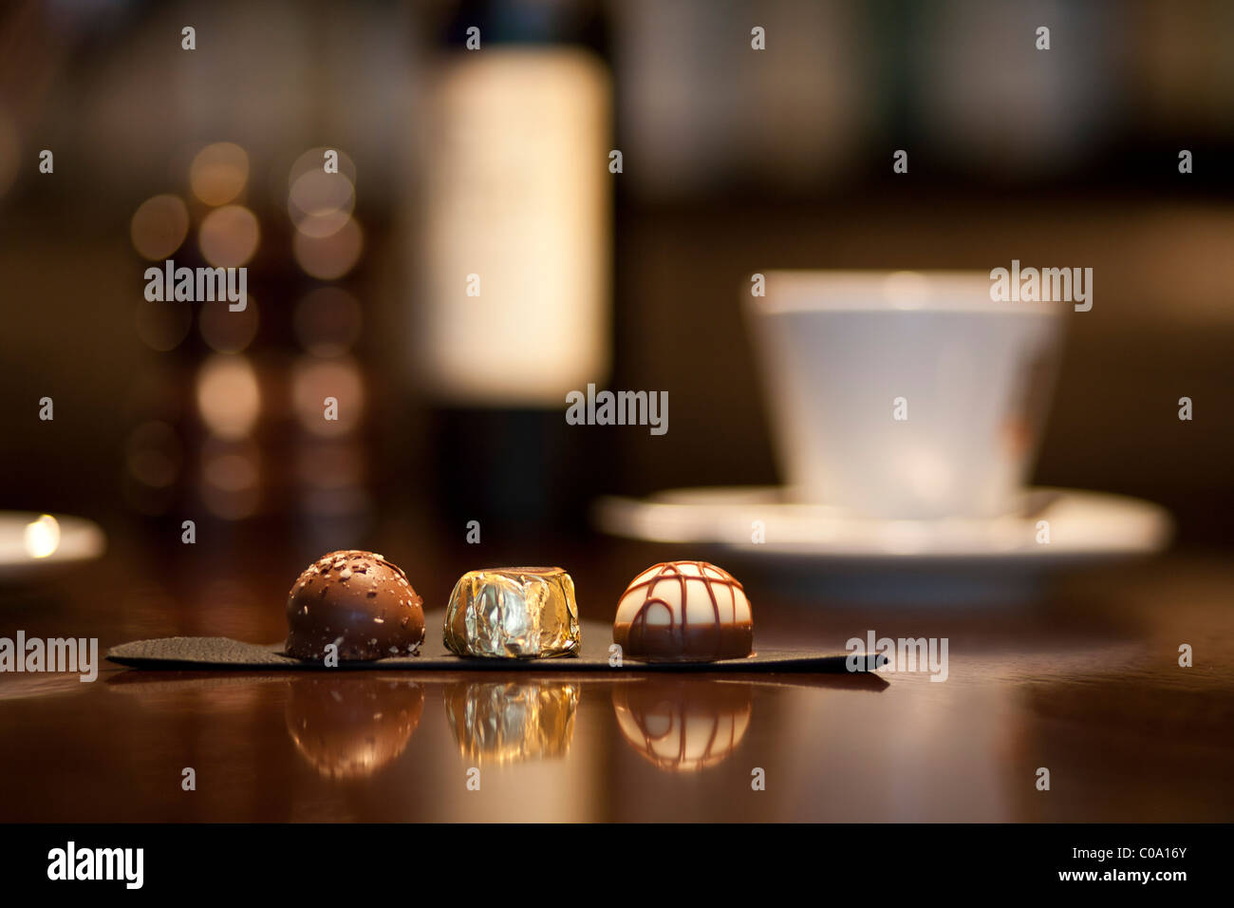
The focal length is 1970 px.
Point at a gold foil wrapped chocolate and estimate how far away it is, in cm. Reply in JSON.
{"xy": [514, 614], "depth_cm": 37.9}
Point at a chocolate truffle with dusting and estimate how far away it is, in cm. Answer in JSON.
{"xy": [354, 609], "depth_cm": 38.0}
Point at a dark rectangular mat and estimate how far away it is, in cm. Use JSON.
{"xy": [447, 658], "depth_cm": 38.0}
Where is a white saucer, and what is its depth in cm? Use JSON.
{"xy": [891, 540], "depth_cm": 49.0}
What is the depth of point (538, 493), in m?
0.788
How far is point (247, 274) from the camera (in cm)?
78.0
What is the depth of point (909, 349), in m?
0.581
